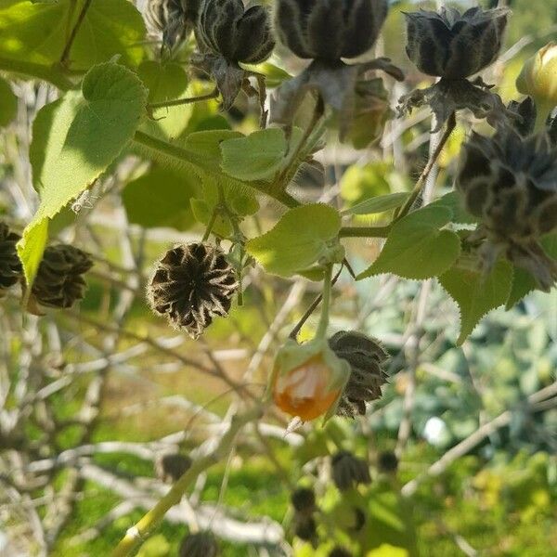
distance between the orange flower near x=308, y=379 and the plant stem near x=427, y=168	5.7 cm
the green stem near x=325, y=303 depth from viewpoint	24.8 cm
camera-to-green leaf near x=83, y=137 distance	25.1 cm
depth of the plant stem near x=427, y=168	25.9 cm
depth of the hairy seed pod near x=455, y=40	25.1 cm
point-to-point distance pixel x=494, y=173–the green stem near x=325, y=303	4.9 cm
pixel x=548, y=58 depth estimate	26.0 cm
